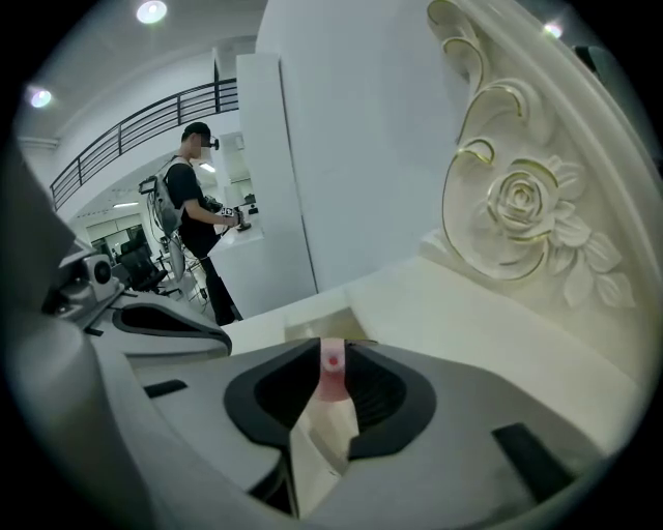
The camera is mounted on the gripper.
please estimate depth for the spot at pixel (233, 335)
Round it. The distance from the camera to the spot at pixel (233, 335) is 23 centimeters.
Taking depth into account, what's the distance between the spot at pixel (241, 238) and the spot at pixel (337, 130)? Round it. From the spot at pixel (241, 238) to the spot at pixel (337, 130) it is 89 centimeters.
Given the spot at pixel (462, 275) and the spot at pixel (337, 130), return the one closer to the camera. Depth-wise, of the spot at pixel (462, 275) and the spot at pixel (337, 130), the nearer is the spot at pixel (462, 275).
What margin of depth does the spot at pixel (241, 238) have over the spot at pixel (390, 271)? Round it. The spot at pixel (241, 238) sits deeper in the scene than the spot at pixel (390, 271), by 76 centimeters.
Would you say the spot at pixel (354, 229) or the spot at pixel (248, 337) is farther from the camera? In terms of distance to the camera, between the spot at pixel (354, 229) and the spot at pixel (248, 337) the larger belongs to the spot at pixel (354, 229).
